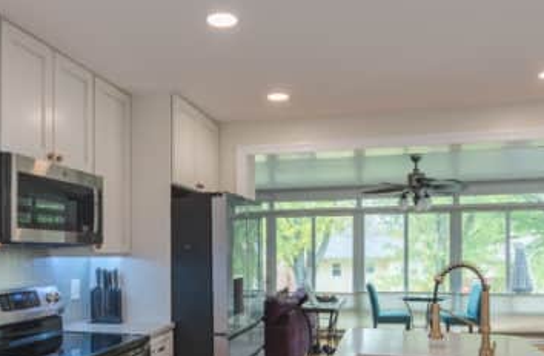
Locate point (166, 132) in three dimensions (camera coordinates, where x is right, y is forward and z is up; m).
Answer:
(-0.69, 3.39, 0.28)

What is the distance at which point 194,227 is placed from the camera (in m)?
3.24

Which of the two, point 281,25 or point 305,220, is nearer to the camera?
point 281,25

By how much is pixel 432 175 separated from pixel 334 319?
264cm

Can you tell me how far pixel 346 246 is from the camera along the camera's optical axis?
28.3 feet

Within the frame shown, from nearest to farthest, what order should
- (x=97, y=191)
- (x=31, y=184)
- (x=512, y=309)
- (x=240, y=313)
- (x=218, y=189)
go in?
1. (x=31, y=184)
2. (x=97, y=191)
3. (x=240, y=313)
4. (x=218, y=189)
5. (x=512, y=309)

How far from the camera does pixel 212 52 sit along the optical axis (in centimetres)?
281

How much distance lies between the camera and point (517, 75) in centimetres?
327

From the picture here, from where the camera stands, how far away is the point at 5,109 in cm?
227

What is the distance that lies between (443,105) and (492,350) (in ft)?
7.26

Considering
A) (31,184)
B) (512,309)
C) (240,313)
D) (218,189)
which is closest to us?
(31,184)

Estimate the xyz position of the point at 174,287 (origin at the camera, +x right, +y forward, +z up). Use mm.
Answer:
(-635, 3222, -712)

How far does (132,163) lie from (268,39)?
4.22 feet

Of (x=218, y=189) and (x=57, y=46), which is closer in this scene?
(x=57, y=46)

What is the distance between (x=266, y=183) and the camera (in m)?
8.30

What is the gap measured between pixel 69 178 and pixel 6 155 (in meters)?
0.42

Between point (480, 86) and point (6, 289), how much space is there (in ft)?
9.89

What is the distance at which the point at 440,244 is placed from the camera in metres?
8.45

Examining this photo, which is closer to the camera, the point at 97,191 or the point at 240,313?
the point at 97,191

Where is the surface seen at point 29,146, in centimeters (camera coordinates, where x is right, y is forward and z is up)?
(-115, 242, 14)

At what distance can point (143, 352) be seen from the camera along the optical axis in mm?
2608

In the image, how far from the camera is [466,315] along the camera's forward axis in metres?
7.32

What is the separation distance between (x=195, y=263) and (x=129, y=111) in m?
1.10
